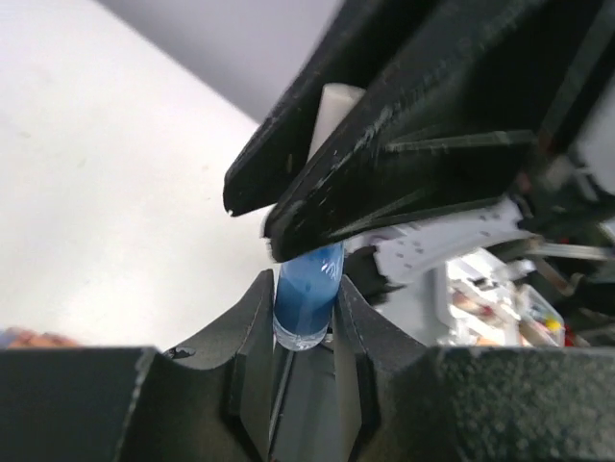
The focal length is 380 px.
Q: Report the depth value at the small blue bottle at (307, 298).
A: 12.4 centimeters.
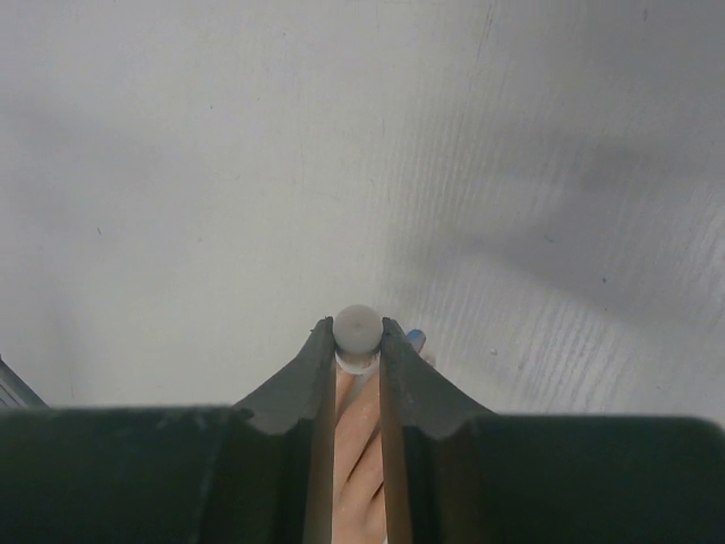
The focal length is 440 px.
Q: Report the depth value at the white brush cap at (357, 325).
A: 13.3 centimeters.
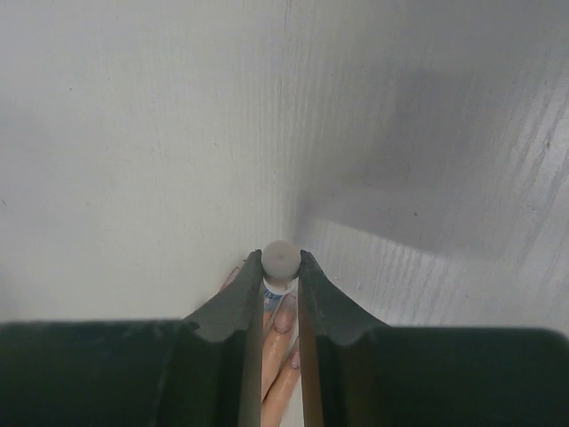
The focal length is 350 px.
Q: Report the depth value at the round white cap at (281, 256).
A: 12.8 centimeters.
